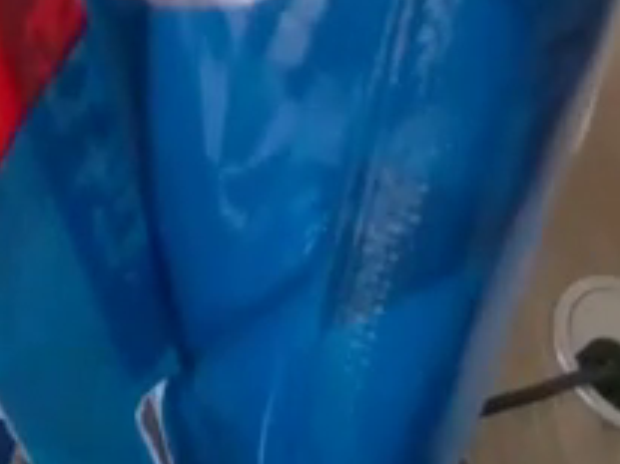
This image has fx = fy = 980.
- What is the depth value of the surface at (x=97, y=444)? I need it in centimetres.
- That's 6.5 centimetres.
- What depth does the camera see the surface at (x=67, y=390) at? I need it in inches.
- 2.5 inches, roughly.
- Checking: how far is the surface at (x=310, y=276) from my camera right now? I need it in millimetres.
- That's 58 millimetres.
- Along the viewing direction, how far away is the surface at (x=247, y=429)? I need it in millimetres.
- It's roughly 64 millimetres from the lens.
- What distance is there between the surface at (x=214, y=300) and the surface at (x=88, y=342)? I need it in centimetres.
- About 0.8 centimetres apart.
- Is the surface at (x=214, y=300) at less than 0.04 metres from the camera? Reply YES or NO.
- NO
